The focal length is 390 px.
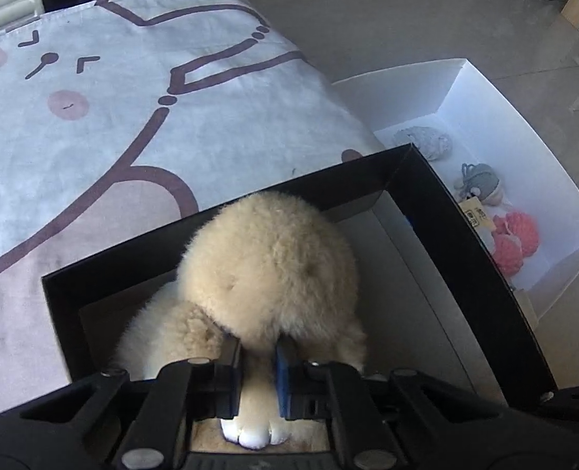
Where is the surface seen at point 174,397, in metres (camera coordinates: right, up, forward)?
(-0.025, -0.037, 0.080)

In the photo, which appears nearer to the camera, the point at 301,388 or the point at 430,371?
the point at 301,388

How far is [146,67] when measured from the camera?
29.8 centimetres

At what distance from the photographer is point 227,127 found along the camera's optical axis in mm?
277

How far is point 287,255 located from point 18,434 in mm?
108

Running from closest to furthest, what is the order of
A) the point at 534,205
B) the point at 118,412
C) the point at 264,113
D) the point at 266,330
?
1. the point at 118,412
2. the point at 266,330
3. the point at 264,113
4. the point at 534,205

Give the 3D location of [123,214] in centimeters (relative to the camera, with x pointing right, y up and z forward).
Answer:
(-10.5, 1.4, 23.2)

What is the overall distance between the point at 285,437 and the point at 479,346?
140mm

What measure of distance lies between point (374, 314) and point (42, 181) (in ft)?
0.784

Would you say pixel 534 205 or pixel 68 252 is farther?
pixel 534 205

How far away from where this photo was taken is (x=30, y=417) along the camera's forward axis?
0.065 m

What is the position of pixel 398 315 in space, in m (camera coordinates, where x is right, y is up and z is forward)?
(0.068, -0.049, 0.232)

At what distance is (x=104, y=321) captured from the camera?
0.623ft

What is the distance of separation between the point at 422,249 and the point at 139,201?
18.0cm

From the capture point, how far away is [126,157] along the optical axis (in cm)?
25.2

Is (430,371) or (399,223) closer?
(430,371)

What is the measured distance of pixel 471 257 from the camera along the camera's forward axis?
193 mm

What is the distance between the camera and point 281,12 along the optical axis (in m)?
0.669

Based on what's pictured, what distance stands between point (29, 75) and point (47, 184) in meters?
0.141

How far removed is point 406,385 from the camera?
8.6 cm

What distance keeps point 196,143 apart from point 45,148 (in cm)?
11.6

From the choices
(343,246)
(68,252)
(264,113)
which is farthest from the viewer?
(264,113)

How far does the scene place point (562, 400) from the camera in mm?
127
